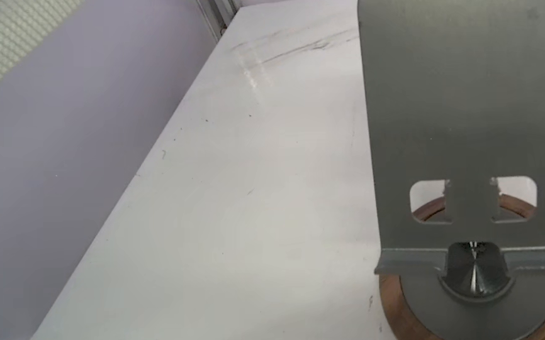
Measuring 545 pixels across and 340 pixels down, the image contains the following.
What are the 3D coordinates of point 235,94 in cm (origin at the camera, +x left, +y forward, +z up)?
(2.8, 37.8, 6.0)

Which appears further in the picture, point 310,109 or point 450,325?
point 310,109

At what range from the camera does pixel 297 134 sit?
314 mm

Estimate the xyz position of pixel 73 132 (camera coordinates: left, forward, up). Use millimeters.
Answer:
(153, 378, 28)

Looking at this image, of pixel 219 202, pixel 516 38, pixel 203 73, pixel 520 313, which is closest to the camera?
pixel 516 38

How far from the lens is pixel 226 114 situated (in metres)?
0.364

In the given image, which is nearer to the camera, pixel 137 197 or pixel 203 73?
pixel 137 197

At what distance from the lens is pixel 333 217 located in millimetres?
252

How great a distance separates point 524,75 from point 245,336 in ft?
0.581

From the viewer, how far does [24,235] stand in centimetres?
34.4

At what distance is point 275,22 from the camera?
439 millimetres

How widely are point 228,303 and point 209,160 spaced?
0.119m

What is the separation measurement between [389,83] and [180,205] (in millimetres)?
209

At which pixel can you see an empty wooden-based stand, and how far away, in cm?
(477,224), 13.6 cm

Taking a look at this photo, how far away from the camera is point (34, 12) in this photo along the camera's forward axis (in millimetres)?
194

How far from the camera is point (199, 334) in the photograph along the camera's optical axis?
239mm

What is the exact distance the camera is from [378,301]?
0.679ft

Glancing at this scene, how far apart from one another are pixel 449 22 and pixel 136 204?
26.5cm
